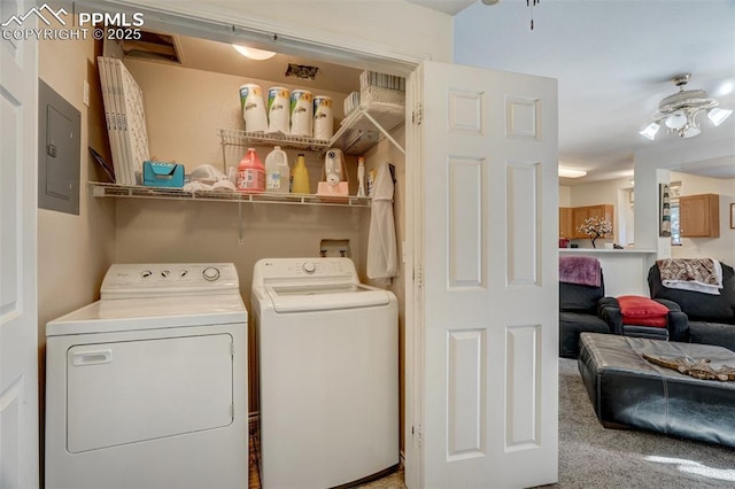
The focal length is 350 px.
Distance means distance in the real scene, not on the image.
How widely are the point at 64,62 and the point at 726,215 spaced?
7880 millimetres

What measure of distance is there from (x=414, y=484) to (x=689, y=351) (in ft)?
7.64

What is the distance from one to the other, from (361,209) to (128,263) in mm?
1536

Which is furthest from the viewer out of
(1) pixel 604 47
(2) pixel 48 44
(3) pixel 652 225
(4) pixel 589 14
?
(3) pixel 652 225

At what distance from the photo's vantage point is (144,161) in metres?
1.96

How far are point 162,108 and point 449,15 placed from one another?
1.77m

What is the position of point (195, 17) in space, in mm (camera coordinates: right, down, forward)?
(-631, -834, 1291)

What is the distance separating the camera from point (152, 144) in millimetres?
2180

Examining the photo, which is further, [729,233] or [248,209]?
[729,233]

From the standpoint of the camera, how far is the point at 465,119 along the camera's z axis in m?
1.62

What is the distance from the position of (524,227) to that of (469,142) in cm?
48

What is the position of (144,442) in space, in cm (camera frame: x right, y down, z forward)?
(-89, 79, 140)

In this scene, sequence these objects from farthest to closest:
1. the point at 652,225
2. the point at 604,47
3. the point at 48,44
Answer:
the point at 652,225
the point at 604,47
the point at 48,44

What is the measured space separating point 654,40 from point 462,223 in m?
1.93

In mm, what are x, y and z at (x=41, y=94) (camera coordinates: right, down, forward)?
(-1205, -555, 1299)

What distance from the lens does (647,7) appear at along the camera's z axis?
1894mm

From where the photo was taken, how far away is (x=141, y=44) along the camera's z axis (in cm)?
204

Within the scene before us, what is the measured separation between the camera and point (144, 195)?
201cm

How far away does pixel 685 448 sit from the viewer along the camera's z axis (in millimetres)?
2018

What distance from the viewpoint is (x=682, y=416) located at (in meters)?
2.02

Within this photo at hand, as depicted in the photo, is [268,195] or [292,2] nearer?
[292,2]

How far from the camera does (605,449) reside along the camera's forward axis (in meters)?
2.01

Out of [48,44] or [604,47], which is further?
[604,47]
